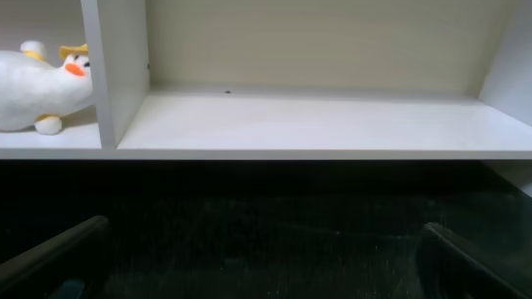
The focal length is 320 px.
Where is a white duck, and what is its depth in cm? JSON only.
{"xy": [24, 91], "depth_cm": 29.1}
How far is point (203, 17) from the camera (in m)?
0.43
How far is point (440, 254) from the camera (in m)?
0.08
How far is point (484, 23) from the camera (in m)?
0.48
